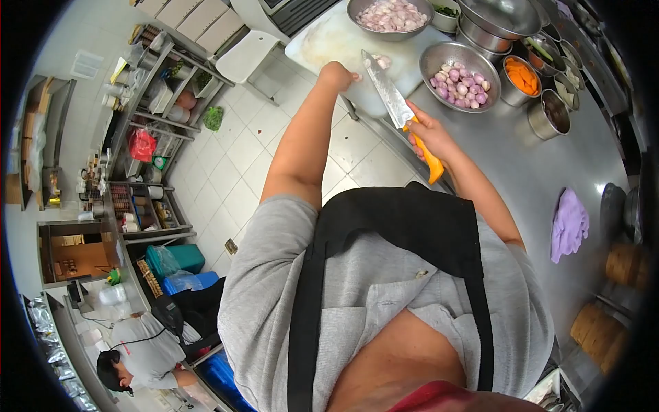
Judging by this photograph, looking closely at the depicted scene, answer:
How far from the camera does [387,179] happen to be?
1265 millimetres

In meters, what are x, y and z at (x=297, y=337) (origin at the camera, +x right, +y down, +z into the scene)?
(-0.025, 0.105, 0.137)

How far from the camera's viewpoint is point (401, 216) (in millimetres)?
220

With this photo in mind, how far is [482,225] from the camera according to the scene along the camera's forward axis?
20.8 cm

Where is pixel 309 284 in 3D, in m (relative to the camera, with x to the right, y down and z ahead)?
(-0.019, 0.071, 0.170)

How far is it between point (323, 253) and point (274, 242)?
0.052m

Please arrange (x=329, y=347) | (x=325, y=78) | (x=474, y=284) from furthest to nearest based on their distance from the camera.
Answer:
(x=325, y=78)
(x=474, y=284)
(x=329, y=347)

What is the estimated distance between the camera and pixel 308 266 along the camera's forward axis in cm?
19.0

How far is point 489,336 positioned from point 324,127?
370 millimetres

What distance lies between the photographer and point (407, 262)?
192mm

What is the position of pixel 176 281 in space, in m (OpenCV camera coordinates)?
(-1.090, 0.572, 1.128)

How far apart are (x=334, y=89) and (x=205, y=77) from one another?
1859 millimetres

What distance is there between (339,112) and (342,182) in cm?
45.7

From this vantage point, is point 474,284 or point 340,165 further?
point 340,165

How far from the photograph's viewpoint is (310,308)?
153mm

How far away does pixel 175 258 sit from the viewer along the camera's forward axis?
1.200m

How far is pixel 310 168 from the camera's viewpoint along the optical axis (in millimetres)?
338

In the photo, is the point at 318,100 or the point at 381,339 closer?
the point at 381,339

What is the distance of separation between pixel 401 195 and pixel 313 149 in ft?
0.517

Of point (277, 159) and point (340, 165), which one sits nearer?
point (277, 159)

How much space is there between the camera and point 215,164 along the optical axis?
166.3 cm

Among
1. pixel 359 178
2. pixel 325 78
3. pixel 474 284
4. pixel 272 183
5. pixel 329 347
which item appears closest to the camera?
pixel 329 347

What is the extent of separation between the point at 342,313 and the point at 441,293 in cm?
9.8
